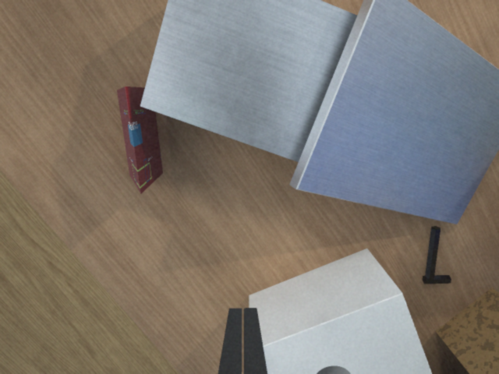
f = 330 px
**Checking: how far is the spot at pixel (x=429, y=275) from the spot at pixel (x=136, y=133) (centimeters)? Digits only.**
20.8

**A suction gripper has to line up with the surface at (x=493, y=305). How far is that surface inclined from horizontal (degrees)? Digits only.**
90

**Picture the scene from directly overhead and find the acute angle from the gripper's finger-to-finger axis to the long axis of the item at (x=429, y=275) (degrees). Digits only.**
88

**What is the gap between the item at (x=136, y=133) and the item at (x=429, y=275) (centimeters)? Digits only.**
17.9

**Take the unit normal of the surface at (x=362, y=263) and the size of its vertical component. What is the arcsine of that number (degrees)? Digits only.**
0

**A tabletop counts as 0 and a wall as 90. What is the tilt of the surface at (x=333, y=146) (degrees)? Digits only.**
26

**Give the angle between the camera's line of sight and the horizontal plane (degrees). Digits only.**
75

